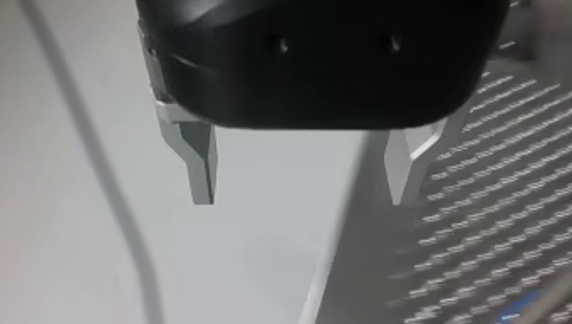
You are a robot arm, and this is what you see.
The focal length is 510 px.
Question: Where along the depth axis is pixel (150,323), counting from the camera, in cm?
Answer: About 34.2 cm.

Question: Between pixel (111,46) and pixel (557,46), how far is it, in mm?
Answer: Straight line: 432 mm.

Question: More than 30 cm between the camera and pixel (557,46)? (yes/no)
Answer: yes

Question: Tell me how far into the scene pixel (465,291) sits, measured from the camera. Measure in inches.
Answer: It's 13.8 in away.

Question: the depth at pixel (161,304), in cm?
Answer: Maybe 34.9 cm.

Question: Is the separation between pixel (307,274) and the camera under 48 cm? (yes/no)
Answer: yes

